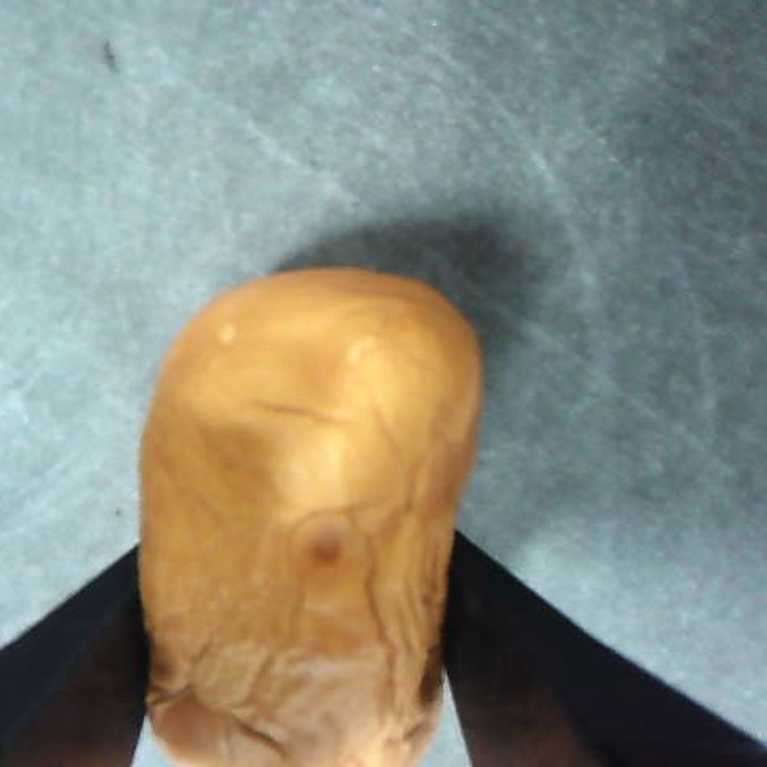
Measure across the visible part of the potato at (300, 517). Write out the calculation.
Physical size ~ 4.1 cm
Endpoints: (143, 515), (455, 520)
Size in the image = sqrt((455 - 143)**2 + (520 - 515)**2) = 312 px
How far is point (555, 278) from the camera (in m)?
0.120
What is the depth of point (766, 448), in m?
0.122
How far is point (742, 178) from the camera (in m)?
0.112
